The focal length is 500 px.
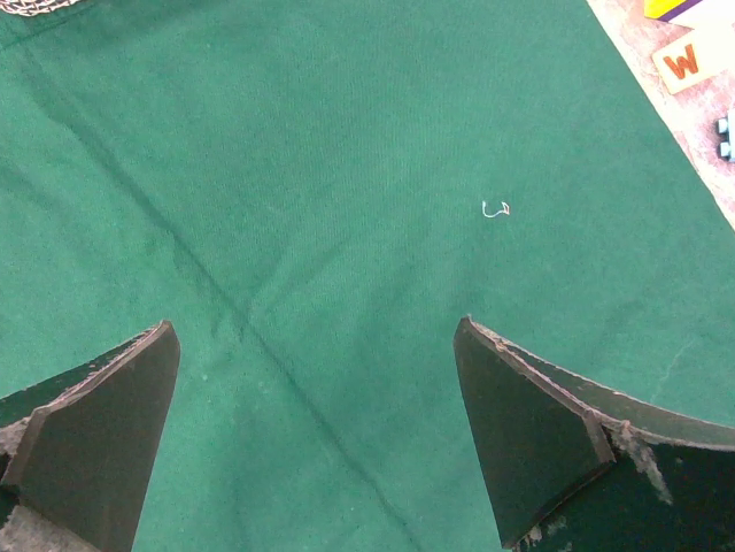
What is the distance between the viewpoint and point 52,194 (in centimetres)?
22.8

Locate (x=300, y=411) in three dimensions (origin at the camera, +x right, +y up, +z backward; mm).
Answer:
(-36, -71, -259)

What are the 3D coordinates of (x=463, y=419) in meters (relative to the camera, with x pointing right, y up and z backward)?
(0.054, -0.081, -0.288)

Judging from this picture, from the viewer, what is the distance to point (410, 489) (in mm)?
276

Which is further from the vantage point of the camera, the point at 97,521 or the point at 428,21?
the point at 428,21

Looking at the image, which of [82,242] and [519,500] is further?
[82,242]

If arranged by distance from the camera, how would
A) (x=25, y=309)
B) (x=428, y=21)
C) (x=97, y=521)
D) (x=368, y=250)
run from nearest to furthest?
1. (x=97, y=521)
2. (x=25, y=309)
3. (x=368, y=250)
4. (x=428, y=21)

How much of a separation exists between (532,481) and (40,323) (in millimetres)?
226

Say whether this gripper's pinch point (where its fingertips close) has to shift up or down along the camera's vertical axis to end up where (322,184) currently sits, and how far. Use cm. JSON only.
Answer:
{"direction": "up", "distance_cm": 6.7}

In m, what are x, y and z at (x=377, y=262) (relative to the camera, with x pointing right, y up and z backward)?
(0.005, 0.007, -0.278)

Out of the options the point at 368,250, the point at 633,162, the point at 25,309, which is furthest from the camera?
the point at 633,162

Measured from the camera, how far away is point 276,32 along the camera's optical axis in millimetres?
268

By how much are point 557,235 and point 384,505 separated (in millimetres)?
189

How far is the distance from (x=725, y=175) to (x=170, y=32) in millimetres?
368

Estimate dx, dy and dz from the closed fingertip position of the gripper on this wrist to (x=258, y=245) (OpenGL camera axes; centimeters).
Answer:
(-4.2, 3.3, -10.9)

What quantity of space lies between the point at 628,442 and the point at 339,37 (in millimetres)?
266

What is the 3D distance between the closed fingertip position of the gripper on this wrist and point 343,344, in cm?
12.2

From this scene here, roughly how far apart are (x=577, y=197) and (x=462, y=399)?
0.476ft

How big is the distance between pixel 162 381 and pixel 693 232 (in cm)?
35.2

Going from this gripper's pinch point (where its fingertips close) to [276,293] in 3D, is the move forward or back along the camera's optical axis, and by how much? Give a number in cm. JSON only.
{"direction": "forward", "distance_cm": 11.1}

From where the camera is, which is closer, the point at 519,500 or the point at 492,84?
the point at 519,500

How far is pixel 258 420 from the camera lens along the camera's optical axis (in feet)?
0.828

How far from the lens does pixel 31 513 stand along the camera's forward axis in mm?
70

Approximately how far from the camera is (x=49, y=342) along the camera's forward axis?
22.4 cm

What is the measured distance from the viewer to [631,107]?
13.35 inches

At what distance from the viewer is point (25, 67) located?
0.745ft

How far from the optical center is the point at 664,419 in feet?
0.268
